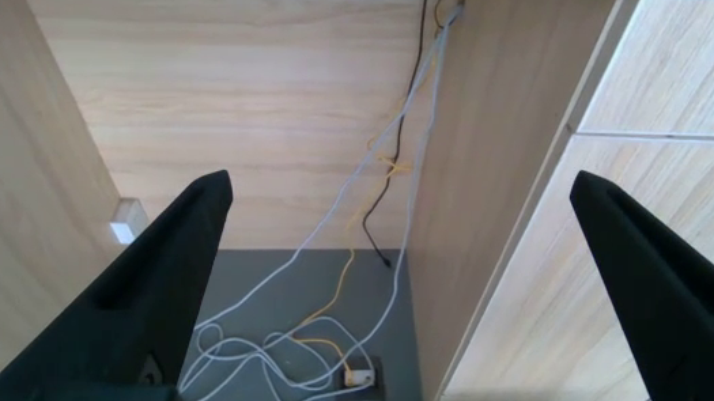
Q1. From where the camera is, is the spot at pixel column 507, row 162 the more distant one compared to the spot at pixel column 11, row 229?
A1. No

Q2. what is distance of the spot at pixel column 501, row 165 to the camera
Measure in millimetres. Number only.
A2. 594

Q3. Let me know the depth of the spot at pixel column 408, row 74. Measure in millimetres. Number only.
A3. 924

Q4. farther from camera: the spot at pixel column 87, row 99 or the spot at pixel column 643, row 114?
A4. spot at pixel column 87, row 99

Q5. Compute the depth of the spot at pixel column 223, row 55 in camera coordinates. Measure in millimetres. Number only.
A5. 904

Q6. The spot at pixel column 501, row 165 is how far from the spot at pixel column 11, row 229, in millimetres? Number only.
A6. 799

